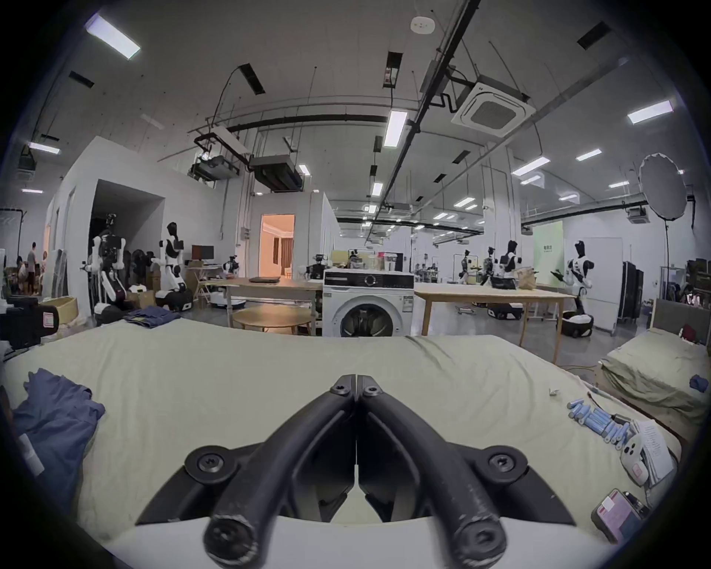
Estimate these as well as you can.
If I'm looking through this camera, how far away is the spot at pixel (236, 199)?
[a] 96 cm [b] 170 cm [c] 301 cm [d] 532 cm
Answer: d
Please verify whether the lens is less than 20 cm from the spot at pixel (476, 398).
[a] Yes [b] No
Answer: b
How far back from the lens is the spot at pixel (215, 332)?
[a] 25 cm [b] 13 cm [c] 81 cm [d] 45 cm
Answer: c
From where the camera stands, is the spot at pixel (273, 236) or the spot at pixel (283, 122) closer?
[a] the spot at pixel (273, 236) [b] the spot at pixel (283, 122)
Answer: b
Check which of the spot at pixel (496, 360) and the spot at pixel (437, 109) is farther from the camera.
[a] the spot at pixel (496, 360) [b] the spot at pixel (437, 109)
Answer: b
